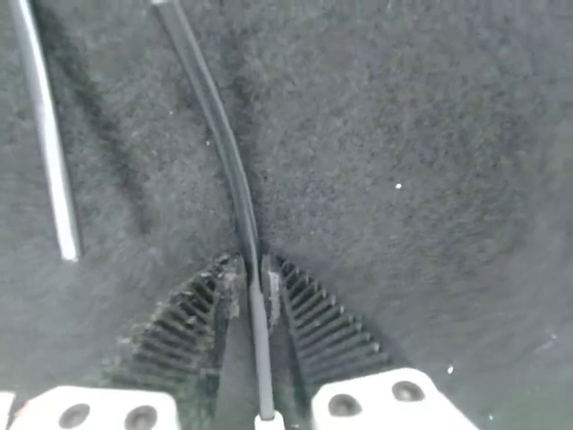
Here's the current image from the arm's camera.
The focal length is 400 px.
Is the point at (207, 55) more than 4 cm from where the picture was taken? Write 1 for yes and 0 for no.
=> 1
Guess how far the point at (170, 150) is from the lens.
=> 9.9 cm
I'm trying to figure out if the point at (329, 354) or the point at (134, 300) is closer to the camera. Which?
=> the point at (329, 354)
